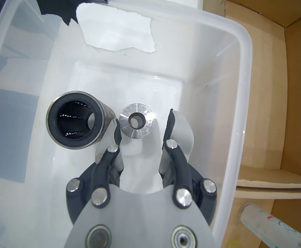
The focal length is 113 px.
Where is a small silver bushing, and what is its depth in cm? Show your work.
Position in the image: (136, 129)
Endpoints: (119, 116), (154, 125)
Size in the image = sqrt((154 - 119)^2 + (125 - 116)^2) = 36 px
True size: about 3.8 cm
Depth = focal length * true size / size in the image = 113 * 3.8 / 36 = 11.9 cm
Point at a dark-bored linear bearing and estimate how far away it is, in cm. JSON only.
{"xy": [75, 119], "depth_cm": 12.5}
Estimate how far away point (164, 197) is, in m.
0.057
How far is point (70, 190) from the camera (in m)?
0.063
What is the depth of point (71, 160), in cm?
15.9
